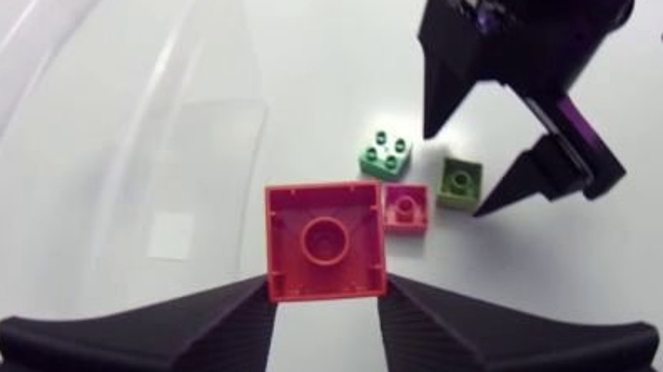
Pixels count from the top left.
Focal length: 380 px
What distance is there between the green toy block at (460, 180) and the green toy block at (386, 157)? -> 58 millimetres
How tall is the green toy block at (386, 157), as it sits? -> 22 millimetres
